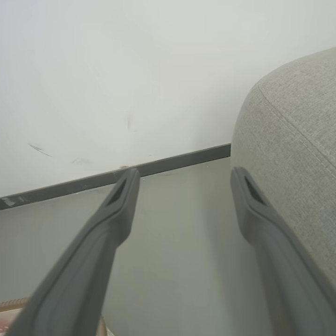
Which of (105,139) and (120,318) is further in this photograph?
(105,139)

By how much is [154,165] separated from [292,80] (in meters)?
0.502

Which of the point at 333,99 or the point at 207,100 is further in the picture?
the point at 207,100

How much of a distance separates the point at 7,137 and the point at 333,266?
74.3cm

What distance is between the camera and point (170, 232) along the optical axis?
0.561m

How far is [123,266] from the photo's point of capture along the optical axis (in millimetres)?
519

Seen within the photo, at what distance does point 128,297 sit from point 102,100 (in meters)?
0.459

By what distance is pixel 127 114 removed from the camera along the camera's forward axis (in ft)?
2.000

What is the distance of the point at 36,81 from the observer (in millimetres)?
549

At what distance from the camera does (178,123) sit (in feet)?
2.085

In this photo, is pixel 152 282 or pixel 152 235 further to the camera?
pixel 152 235

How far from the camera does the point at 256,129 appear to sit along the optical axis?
269mm

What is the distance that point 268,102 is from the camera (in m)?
0.260

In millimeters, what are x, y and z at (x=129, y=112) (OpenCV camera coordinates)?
(-99, -144, 607)

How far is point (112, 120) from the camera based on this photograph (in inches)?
24.36

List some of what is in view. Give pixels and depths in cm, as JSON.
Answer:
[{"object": "pale wall", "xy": [61, 69], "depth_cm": 53.7}]

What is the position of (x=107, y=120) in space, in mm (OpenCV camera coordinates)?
(-159, -124, 618)
